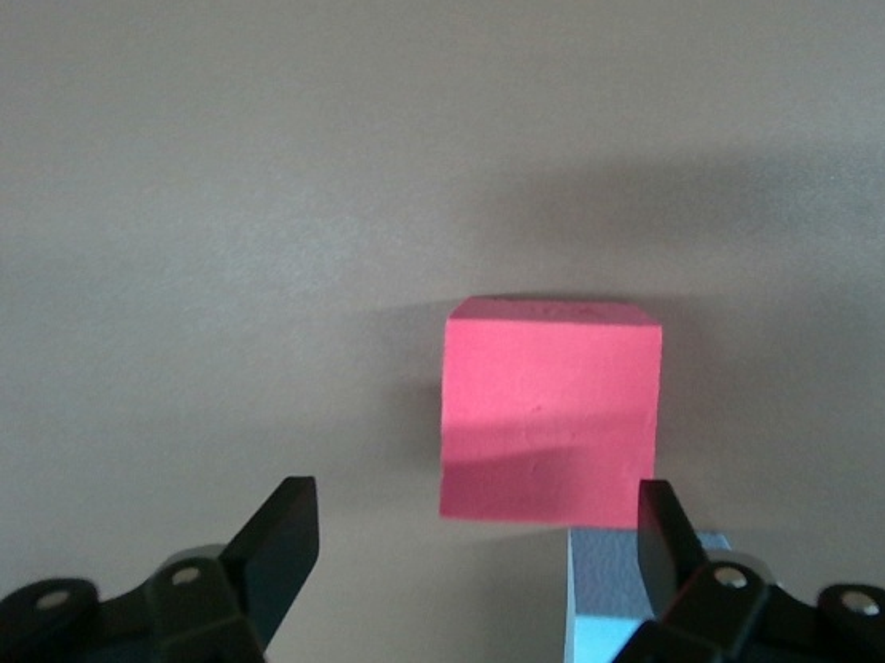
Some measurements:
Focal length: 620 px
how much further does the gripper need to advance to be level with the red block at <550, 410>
1.3 centimeters
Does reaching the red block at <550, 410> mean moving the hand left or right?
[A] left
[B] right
[B] right
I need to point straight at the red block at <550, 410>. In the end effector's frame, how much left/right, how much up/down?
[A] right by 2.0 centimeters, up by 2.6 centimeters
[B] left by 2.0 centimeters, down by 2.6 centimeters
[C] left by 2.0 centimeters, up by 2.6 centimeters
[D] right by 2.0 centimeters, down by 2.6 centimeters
[A] right by 2.0 centimeters, up by 2.6 centimeters
